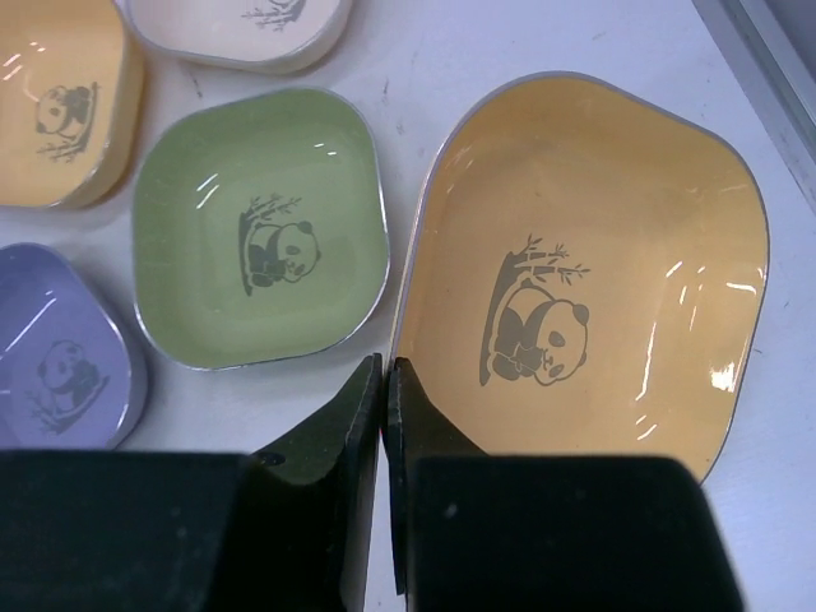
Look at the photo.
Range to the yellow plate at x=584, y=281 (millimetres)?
193

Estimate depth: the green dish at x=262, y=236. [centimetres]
29.2

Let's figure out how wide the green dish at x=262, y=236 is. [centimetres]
14.0

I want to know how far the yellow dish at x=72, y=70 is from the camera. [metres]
0.335

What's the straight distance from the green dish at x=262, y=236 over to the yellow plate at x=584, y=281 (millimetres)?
186

